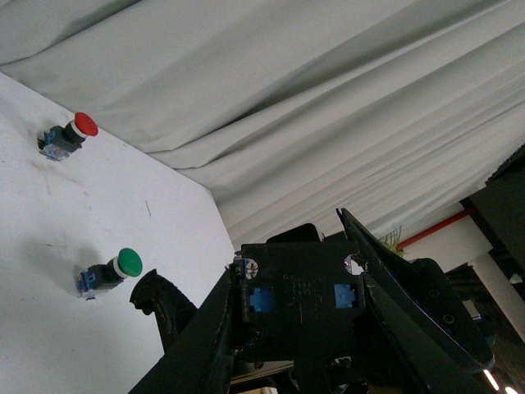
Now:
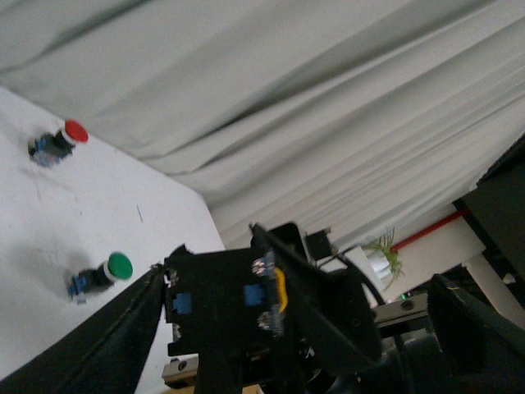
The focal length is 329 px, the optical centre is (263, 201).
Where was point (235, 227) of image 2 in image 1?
[242, 223]
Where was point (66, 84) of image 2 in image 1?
[75, 77]
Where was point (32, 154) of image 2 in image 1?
[41, 147]
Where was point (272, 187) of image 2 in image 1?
[280, 183]
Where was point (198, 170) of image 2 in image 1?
[206, 165]
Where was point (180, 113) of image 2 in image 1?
[189, 107]
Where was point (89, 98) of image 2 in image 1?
[99, 90]
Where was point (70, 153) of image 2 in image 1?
[79, 146]
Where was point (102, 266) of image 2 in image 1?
[111, 262]
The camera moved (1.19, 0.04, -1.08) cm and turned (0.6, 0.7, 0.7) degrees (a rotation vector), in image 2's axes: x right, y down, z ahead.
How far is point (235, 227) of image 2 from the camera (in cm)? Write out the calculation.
Match in image 1: (242, 223)
Lens distortion: small
Without the rotation = (242, 223) rotated by (-0.6, -0.7, -0.7) degrees = (238, 227)
Disparity in x = 238 - 235 = 3 px, too small to triangulate
Depth ≈ 119.2 cm
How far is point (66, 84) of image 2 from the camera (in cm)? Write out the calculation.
Match in image 1: (75, 77)
Lens distortion: small
Without the rotation = (75, 77) rotated by (-0.6, -0.7, -0.7) degrees = (69, 82)
Disparity in x = 69 - 66 = 3 px, too small to triangulate
Depth ≈ 50.3 cm
